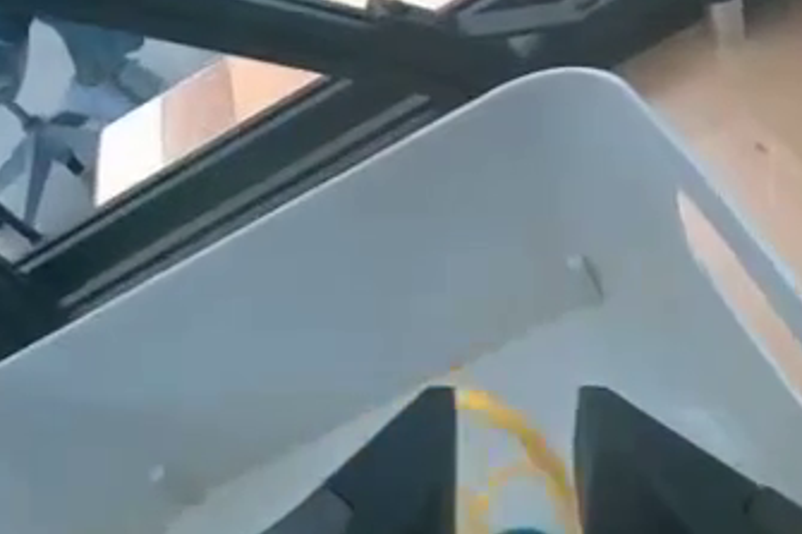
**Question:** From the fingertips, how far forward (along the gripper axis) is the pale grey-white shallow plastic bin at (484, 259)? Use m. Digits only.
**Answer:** 0.114

